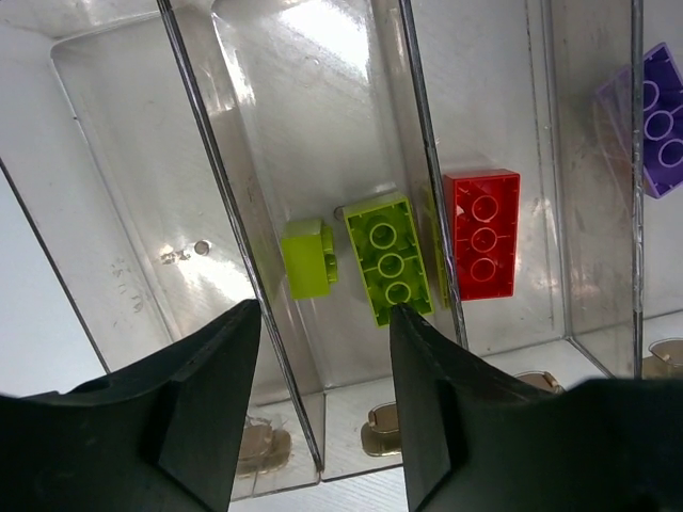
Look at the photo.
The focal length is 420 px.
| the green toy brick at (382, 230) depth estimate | 8.1in |
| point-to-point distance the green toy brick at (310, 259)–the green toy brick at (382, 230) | 1.6in |
